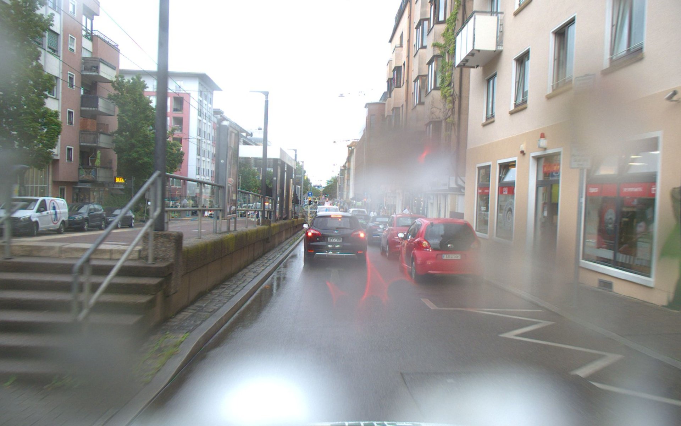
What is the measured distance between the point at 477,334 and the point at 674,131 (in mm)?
5147

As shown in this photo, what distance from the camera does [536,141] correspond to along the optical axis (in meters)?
16.1

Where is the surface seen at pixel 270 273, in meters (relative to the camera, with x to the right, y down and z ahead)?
(-1.76, 1.42, 13.31)

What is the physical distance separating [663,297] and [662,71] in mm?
3740

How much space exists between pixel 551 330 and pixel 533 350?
1.42 meters

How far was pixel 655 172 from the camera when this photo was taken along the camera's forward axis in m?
10.3

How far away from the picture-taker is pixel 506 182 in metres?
18.9

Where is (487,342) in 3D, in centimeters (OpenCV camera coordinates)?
(178, 160, 722)

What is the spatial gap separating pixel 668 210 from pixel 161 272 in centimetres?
827

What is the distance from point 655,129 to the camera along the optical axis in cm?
1022

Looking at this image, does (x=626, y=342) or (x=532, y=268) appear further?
(x=532, y=268)

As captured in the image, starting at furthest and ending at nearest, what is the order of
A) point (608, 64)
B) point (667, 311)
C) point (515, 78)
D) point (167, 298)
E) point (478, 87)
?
1. point (478, 87)
2. point (515, 78)
3. point (608, 64)
4. point (667, 311)
5. point (167, 298)

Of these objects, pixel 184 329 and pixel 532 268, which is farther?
pixel 532 268

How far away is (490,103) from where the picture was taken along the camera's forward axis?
21502mm

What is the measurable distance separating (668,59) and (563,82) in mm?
4783

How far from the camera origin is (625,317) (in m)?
8.68

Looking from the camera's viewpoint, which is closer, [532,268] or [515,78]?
[532,268]

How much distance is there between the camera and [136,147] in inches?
1852

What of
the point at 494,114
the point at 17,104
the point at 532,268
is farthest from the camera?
the point at 17,104

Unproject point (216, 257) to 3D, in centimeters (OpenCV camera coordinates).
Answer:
(-212, 75, 933)

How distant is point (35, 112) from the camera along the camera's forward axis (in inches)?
1235

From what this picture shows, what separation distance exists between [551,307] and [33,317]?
779cm

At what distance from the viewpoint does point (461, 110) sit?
2695 cm
